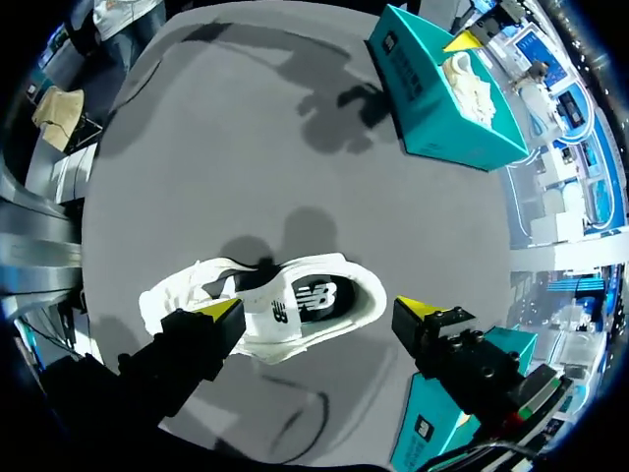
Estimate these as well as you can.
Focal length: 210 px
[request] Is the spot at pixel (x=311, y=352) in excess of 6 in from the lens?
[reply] Yes
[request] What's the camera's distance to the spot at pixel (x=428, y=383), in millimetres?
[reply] It's about 246 mm away.
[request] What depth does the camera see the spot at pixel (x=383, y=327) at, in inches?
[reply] I'd say 11.2 in.
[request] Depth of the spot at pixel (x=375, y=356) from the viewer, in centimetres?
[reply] 27.6 cm.
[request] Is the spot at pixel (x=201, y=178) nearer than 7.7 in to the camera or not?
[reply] No
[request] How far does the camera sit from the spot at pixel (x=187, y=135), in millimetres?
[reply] 258 mm, roughly.
